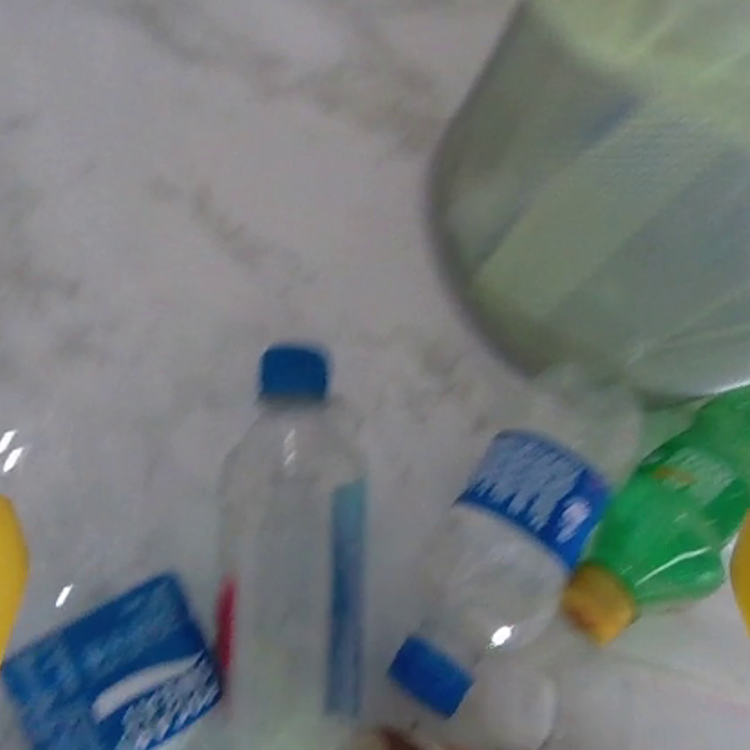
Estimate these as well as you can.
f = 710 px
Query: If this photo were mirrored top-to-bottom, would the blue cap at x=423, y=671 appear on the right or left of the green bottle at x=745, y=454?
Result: Left
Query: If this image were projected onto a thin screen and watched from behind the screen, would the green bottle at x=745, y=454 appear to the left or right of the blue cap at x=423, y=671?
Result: Left
